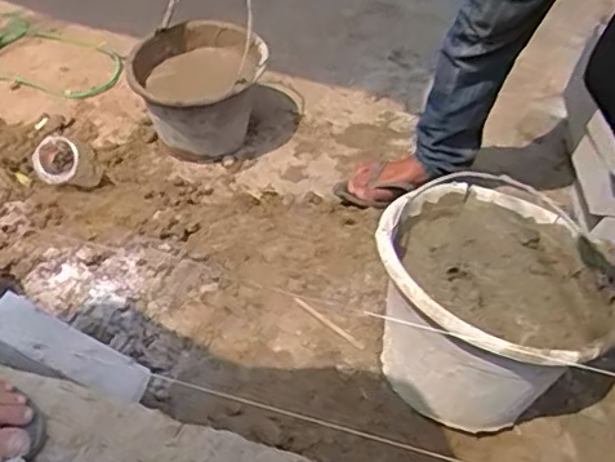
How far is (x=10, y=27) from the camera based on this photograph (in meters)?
1.80

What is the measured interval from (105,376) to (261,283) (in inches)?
14.47

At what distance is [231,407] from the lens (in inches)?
34.99

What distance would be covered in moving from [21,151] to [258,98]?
0.53 metres

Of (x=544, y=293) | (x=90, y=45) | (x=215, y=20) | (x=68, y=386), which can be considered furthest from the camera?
(x=90, y=45)

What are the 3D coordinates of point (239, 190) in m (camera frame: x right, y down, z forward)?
(-0.139, -0.082, 1.455)

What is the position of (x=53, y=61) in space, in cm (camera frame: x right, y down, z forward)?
(-62.0, -41.4, 173.1)

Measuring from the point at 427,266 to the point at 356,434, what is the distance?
0.22 metres

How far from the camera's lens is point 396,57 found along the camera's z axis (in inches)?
69.08

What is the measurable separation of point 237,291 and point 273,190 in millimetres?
447

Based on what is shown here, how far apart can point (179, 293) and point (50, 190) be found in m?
0.49

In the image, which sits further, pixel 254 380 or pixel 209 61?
pixel 209 61

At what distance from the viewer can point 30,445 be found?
0.66 meters

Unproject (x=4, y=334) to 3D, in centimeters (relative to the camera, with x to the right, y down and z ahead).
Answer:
(-33.1, 11.4, 77.4)

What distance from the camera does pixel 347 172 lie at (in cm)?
153.0

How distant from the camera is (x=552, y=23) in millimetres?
1783

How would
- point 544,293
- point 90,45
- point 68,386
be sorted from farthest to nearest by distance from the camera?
point 90,45
point 544,293
point 68,386

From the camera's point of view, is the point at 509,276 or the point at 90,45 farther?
the point at 90,45

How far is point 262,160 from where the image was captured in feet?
5.04

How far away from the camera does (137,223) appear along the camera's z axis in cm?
120.9

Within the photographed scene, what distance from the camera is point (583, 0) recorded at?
1882 millimetres

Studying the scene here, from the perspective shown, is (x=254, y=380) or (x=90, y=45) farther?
(x=90, y=45)

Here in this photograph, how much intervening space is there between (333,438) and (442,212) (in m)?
0.32
